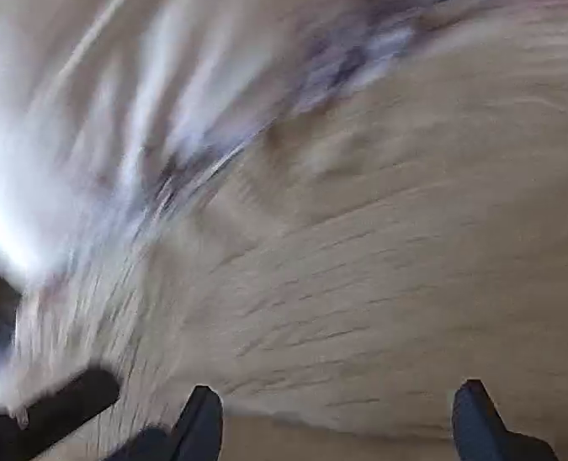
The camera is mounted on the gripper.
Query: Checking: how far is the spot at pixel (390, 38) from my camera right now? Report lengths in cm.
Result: 27.1
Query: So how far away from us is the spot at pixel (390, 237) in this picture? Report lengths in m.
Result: 0.206
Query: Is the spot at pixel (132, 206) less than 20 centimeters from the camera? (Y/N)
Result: N
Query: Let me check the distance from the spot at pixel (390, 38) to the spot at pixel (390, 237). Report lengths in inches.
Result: 5.1
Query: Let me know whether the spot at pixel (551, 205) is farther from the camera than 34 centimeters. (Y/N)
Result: N
